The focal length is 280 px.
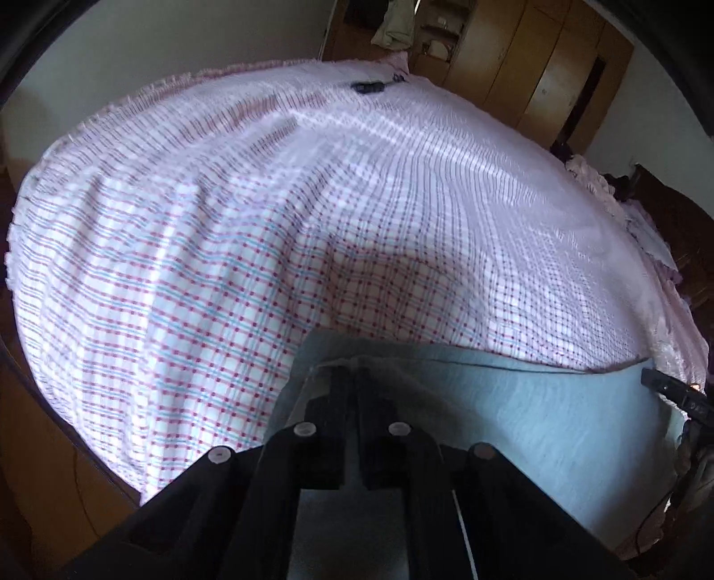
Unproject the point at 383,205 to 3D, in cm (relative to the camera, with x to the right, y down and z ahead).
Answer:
(2.6, -6.8, 17.7)

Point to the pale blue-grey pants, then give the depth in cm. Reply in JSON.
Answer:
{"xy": [535, 420], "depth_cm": 12.8}

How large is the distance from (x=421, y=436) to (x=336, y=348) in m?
0.07

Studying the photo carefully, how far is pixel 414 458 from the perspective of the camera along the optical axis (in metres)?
0.06

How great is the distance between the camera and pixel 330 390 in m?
0.10

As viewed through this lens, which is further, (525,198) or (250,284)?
(525,198)

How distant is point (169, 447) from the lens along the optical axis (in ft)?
0.31

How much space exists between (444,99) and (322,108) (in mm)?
716

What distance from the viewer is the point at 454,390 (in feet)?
0.42

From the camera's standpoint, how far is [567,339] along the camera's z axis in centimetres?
15.9

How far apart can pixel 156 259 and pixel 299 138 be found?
16.1 cm

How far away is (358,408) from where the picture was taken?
0.09m

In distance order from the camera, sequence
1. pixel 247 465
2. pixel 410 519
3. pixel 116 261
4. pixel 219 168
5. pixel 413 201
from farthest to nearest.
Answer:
pixel 413 201
pixel 219 168
pixel 116 261
pixel 247 465
pixel 410 519

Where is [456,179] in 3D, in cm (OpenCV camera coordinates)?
(11.5, -13.0, 24.7)

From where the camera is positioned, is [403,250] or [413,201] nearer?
[403,250]

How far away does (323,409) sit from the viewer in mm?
88

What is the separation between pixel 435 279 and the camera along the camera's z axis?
152 mm

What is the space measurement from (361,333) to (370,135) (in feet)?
0.77
